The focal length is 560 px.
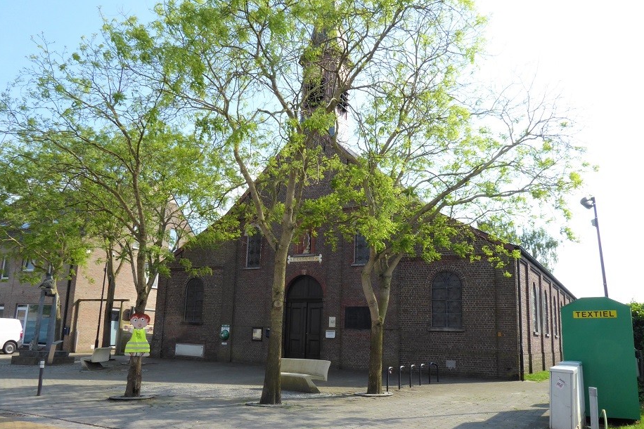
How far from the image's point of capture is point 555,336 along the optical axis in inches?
1107

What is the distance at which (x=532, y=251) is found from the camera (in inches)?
1843

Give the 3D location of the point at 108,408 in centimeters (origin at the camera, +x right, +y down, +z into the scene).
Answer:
(-441, 403, 1154)

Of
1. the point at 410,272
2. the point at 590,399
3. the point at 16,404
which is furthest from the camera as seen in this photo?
the point at 410,272

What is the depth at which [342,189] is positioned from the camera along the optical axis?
1419 centimetres

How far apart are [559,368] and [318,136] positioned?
8297 millimetres

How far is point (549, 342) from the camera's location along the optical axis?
2544 cm

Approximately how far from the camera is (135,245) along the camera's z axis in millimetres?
33287

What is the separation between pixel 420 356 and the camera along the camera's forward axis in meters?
20.8

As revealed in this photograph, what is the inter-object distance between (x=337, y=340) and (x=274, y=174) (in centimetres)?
1061

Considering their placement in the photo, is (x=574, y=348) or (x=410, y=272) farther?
(x=410, y=272)

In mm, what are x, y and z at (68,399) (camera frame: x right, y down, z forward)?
(-5889, 4297, 12972)

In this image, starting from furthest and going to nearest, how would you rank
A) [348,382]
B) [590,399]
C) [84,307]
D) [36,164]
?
[84,307] → [348,382] → [36,164] → [590,399]

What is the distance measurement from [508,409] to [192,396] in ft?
24.3

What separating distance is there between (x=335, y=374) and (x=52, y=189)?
11.4 meters

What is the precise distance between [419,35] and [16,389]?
13575 millimetres

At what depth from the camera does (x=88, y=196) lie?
16.1 meters

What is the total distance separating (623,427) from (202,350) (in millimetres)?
19411

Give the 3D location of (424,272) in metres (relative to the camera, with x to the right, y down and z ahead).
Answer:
(3.94, 2.25, 21.38)

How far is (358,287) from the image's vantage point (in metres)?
22.6

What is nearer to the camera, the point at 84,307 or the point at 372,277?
the point at 372,277

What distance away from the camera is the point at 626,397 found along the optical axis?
9.87m

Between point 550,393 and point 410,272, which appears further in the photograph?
point 410,272
